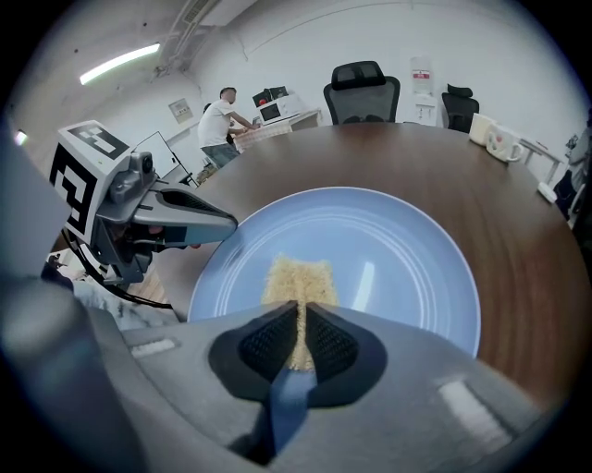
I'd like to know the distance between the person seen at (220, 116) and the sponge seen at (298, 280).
213.7 centimeters

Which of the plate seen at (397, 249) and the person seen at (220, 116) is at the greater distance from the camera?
The person

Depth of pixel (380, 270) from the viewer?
12.1 centimeters

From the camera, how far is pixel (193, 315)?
11.2 centimeters

